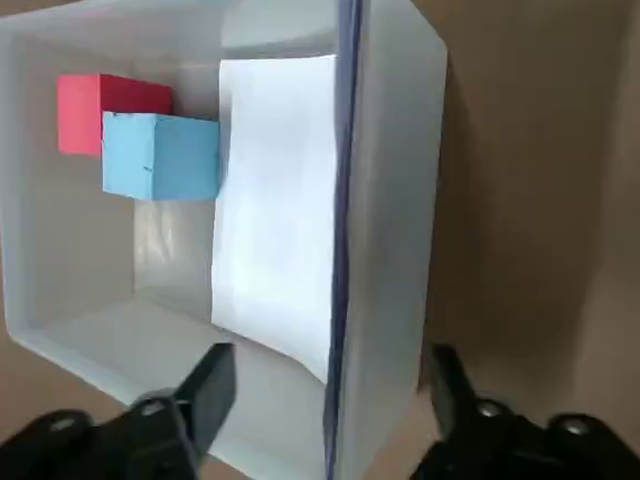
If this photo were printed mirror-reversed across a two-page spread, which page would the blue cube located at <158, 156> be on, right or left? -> right
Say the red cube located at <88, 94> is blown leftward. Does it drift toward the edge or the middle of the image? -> the edge
